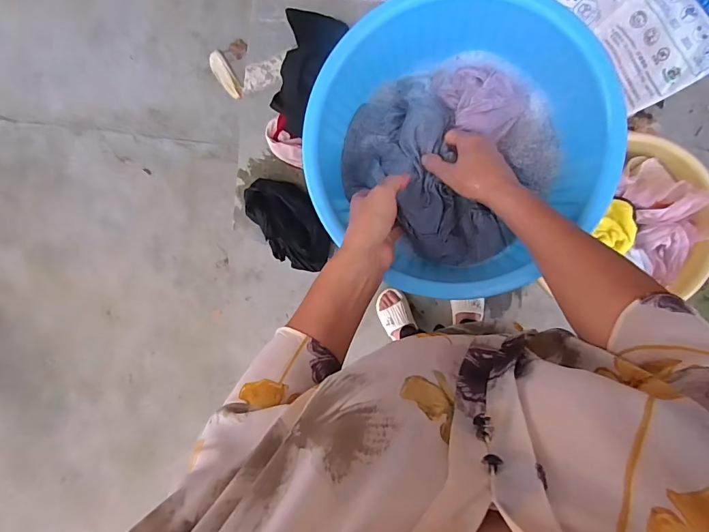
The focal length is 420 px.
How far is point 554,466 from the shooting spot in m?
0.229

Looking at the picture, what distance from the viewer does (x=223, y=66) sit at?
5.069 feet

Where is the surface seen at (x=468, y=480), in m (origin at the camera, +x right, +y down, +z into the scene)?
(0.061, 0.115, 0.226)

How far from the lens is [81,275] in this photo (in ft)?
5.475

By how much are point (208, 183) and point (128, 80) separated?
0.489 m

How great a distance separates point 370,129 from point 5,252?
1834 millimetres

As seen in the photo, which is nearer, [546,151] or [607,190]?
[607,190]

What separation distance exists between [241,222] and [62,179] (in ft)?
3.305

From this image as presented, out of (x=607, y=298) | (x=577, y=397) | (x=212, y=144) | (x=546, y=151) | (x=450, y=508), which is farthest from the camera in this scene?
(x=212, y=144)

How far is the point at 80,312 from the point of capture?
1664 mm

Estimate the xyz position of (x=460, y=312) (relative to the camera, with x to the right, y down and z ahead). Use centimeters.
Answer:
(36.7, 16.2, 145.8)

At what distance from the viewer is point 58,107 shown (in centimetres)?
163.4

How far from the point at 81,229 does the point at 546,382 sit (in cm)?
184.0

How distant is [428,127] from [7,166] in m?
1.846

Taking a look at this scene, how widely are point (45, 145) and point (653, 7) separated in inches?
76.43

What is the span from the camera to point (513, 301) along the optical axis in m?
1.477

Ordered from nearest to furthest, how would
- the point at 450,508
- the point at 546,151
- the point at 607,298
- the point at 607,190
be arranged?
the point at 450,508 < the point at 607,298 < the point at 607,190 < the point at 546,151

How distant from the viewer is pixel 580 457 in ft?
0.742

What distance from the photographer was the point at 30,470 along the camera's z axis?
1.755 metres

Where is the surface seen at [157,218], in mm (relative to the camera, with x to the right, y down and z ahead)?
(-752, -180, 1606)

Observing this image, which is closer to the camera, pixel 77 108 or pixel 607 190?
pixel 607 190

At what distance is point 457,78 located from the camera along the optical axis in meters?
0.578

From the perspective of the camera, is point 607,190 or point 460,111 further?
point 460,111
